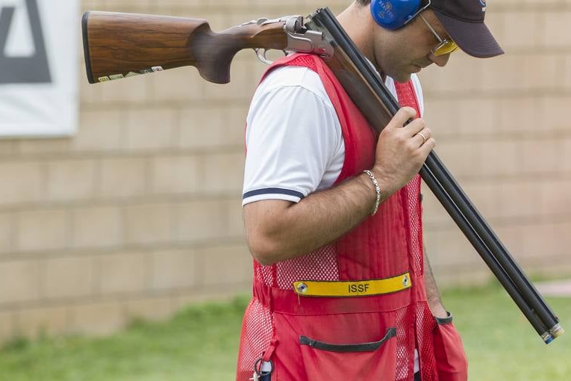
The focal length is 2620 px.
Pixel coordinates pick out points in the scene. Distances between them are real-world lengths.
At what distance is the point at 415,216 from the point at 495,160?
12.8 m

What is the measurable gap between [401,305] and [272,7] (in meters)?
11.2

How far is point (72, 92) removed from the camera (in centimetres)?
1590

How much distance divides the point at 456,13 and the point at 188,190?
11019mm

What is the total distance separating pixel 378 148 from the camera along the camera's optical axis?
5.75 m

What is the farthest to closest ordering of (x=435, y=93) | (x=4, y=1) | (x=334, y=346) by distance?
(x=435, y=93)
(x=4, y=1)
(x=334, y=346)

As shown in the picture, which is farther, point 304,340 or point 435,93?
point 435,93

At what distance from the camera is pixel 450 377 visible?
620cm

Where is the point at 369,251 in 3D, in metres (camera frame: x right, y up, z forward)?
(0.19, -0.14, 5.90)

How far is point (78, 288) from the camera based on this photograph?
16.3m

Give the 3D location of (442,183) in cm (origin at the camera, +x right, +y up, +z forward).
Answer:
(36, 2, 610)

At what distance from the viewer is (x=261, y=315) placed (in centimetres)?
597

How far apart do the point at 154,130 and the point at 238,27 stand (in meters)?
10.3

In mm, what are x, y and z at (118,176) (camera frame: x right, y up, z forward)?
(-1043, 86, 16400)

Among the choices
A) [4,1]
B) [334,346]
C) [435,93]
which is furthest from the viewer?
[435,93]

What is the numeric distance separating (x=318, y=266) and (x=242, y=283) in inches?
456

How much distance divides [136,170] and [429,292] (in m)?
9.99

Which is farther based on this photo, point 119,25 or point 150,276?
point 150,276

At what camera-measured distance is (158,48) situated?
6.23 m

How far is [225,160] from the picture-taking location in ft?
56.2

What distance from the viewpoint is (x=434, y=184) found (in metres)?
6.09

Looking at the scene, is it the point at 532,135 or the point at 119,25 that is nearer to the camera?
the point at 119,25

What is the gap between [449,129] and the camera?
18.5m
